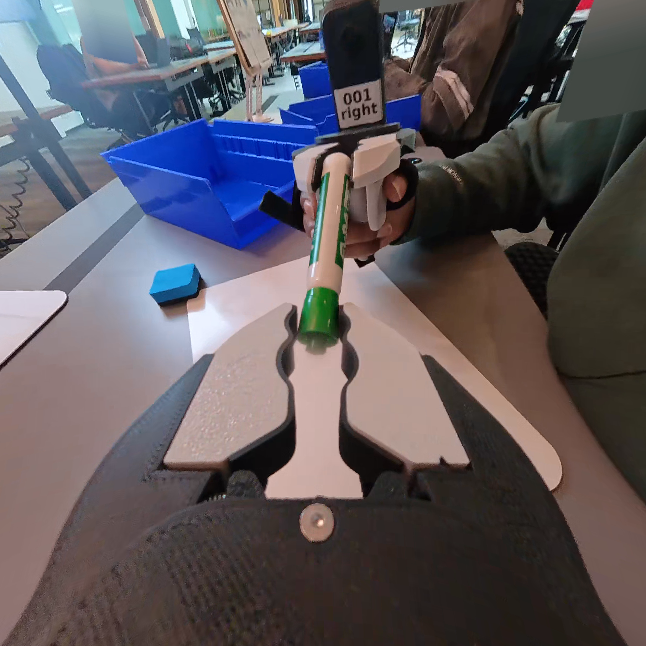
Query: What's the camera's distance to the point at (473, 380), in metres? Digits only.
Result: 0.239
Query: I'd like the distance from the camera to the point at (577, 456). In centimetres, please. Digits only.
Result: 19.5
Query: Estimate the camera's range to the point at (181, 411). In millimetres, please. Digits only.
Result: 74
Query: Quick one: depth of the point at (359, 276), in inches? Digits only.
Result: 13.6
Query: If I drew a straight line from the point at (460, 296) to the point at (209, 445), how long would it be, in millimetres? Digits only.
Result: 303
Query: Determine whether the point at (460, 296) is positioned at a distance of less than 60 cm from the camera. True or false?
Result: true
